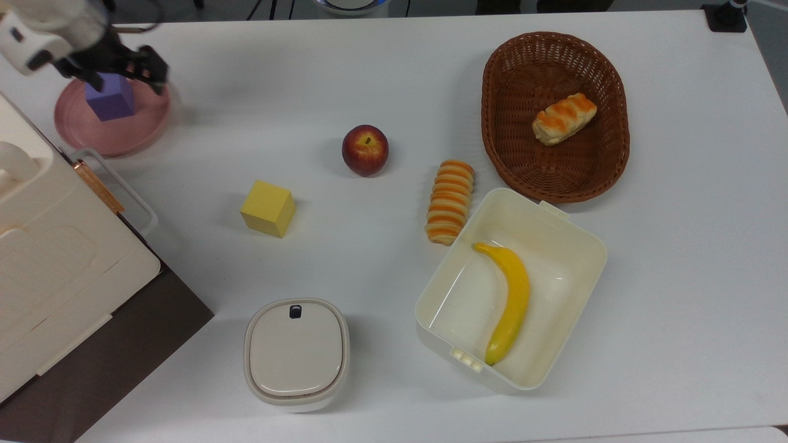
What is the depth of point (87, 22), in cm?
64.8
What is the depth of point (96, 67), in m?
0.721
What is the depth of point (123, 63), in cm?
75.7
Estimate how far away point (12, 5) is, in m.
0.583
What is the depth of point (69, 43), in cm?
65.6
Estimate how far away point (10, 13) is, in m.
0.643
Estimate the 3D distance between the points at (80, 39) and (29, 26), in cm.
5.1
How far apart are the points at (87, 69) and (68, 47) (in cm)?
6.6
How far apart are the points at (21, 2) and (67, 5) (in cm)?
4.6
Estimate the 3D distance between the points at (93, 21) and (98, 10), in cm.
1.5
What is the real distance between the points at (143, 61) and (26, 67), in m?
0.140
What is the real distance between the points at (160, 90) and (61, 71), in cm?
13.0
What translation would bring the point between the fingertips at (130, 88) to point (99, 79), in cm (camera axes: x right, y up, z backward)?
-4.2, 1.0, 1.2
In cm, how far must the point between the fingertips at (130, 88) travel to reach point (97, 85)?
4.6
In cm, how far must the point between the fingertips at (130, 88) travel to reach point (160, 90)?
5.3
